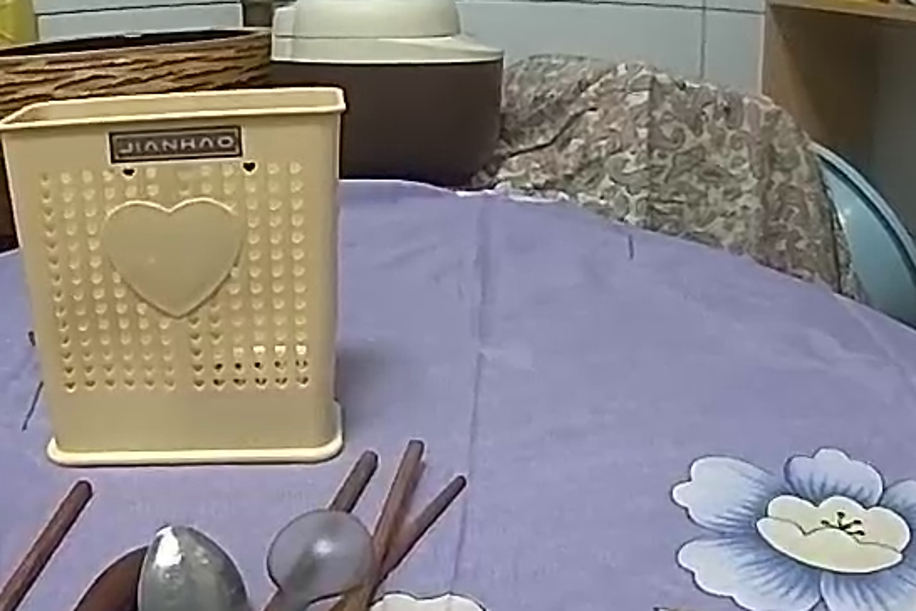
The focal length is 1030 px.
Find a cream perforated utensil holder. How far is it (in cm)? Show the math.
Position in the image: (171, 215)
Opposite edges: (26, 279), (336, 274)
Span in the image = √((336 − 26)² + (279 − 274)²) = 310 px
Real span ≈ 13.1 cm
Depth = focal length × real span / span in the image = 1030 × 13.1 / 310 = 43.5 cm
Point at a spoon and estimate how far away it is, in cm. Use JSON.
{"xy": [321, 556], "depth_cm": 34.2}
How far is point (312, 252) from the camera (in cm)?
42.1
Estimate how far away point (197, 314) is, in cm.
43.1
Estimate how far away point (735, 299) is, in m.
0.622
